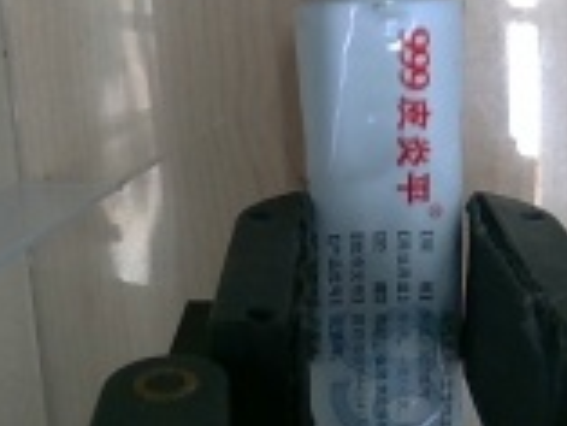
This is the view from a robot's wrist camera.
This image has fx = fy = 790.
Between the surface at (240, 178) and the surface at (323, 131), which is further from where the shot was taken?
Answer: surface at (240, 178)
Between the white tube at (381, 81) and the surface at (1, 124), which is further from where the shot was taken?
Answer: surface at (1, 124)
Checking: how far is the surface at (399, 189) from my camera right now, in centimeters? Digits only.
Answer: 9.0
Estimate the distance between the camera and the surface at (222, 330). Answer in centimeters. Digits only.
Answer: 7.5
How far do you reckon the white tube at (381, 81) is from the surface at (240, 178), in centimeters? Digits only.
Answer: 4.0
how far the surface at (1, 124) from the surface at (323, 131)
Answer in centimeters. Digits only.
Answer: 5.7
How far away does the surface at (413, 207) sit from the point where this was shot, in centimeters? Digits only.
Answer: 9.0
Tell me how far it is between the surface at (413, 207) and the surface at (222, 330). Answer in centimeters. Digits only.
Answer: 2.8
